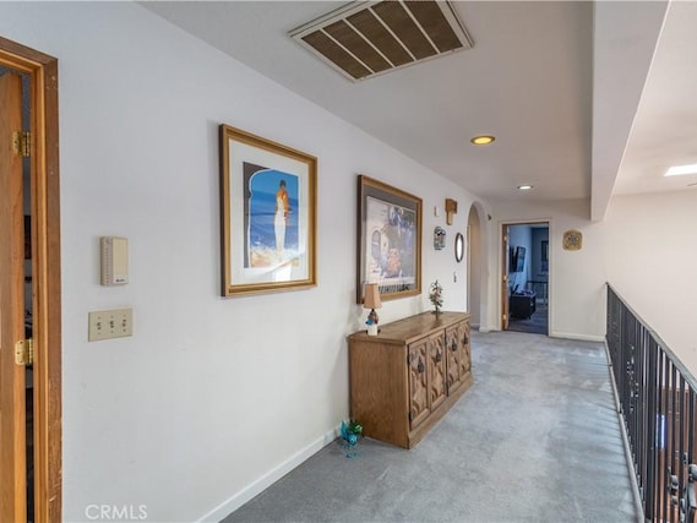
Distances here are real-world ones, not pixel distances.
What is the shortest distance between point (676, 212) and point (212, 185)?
655cm

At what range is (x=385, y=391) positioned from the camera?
2.66 meters

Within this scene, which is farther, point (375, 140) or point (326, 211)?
point (375, 140)

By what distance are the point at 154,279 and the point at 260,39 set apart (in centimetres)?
117

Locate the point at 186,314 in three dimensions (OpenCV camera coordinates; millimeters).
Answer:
(-724, 235, 1710)

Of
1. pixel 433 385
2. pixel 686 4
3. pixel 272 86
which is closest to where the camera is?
pixel 686 4

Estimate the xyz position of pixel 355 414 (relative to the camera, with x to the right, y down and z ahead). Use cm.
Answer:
(5, 112, 281)

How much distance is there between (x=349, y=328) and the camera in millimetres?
2872

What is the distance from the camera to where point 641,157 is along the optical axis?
373cm

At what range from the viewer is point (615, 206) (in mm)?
5964

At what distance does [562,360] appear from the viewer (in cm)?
486

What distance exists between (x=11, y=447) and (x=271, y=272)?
1242mm

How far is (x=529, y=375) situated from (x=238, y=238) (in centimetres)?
368

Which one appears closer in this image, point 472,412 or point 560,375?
point 472,412

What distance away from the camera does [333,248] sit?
268 cm

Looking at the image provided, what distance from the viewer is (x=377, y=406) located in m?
2.70

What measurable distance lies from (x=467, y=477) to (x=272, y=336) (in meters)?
1.41

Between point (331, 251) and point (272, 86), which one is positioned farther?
point (331, 251)

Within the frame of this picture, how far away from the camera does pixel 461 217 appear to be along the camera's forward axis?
5.38m

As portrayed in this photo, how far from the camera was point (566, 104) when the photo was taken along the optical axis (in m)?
2.41

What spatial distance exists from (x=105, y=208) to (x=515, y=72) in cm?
203

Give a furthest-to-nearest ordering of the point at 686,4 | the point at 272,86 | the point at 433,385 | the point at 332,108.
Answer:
the point at 433,385 → the point at 332,108 → the point at 272,86 → the point at 686,4

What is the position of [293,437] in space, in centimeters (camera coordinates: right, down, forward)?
(-33, 106, 232)
